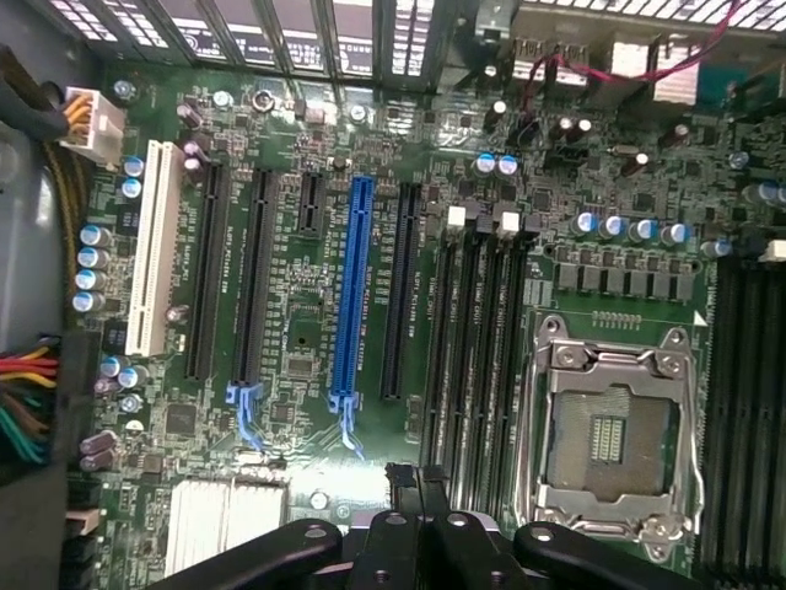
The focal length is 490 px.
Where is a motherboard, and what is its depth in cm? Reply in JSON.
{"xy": [350, 282], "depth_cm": 20.3}
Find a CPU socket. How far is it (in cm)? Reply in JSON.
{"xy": [609, 472], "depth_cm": 20.7}
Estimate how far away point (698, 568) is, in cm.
20.8
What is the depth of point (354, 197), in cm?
20.1
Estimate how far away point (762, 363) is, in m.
0.210
